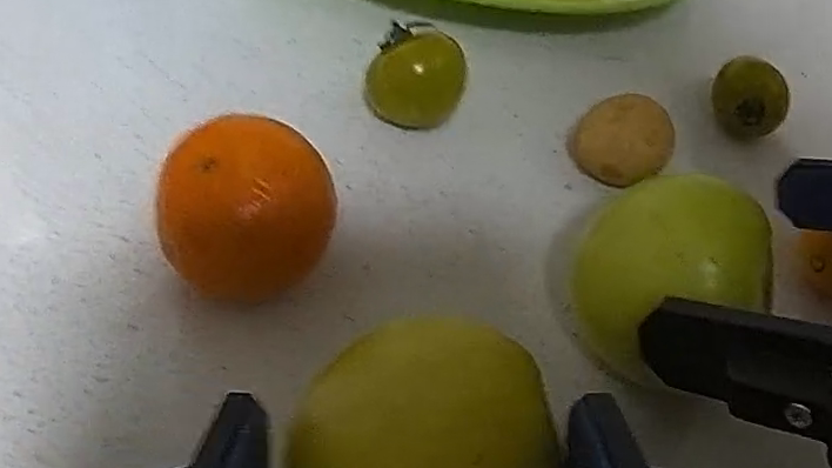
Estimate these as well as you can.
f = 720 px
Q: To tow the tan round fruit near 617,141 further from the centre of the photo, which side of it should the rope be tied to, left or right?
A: Right.
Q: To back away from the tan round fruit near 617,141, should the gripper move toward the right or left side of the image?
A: Left.
